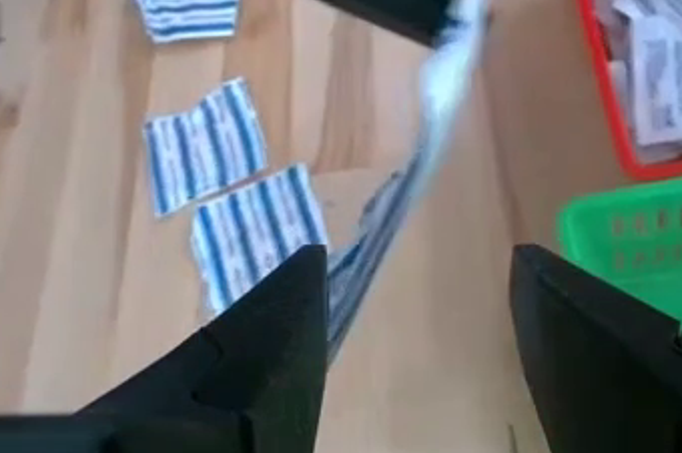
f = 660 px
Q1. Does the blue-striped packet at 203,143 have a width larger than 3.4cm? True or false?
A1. true

